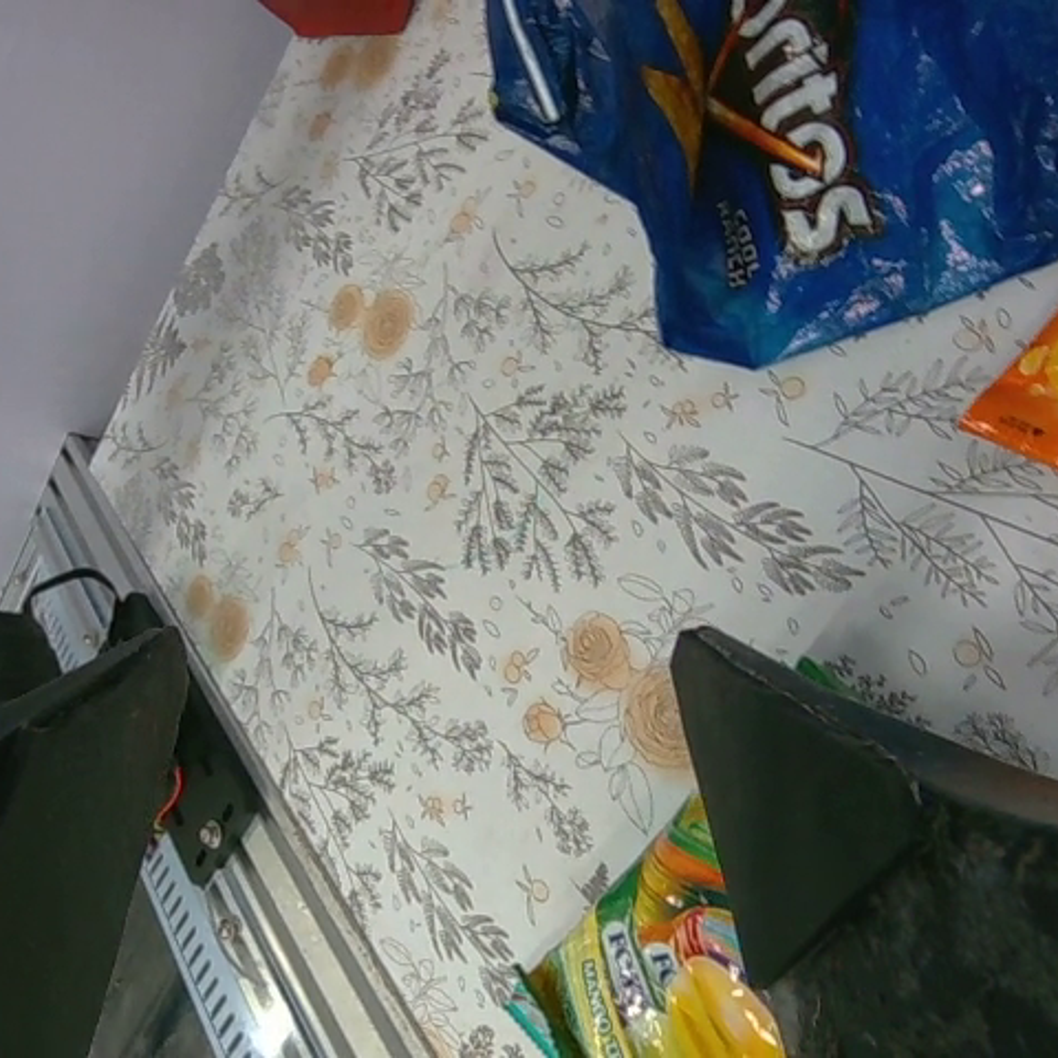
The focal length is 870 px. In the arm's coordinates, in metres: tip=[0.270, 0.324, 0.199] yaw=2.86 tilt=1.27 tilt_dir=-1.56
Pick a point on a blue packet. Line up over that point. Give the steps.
Blue packet: pixel (838, 166)
Where the gripper would land: (825, 711)
Error right in the image ~ 0.037 m
Error up in the image ~ 0.175 m
Image right, in the arm's axes = (cos(yaw), sin(yaw)) = (cos(2.86), sin(2.86)) = (-0.961, 0.278)
Image up, in the arm's axes = (-sin(yaw), cos(yaw)) = (-0.278, -0.961)
Move = error right * image right + error up * image up = 0.037 * (-0.961, 0.278) + 0.175 * (-0.278, -0.961) = (-0.084, -0.158) m
New position = tip + move = (0.270, 0.324) + (-0.084, -0.158) = (0.186, 0.166) m
Length of the move = sqrt((-0.084)**2 + (-0.158)**2) = 0.179 m
Lined up before moving (within 0.02 m)? 0.179 >= 0.02, so no
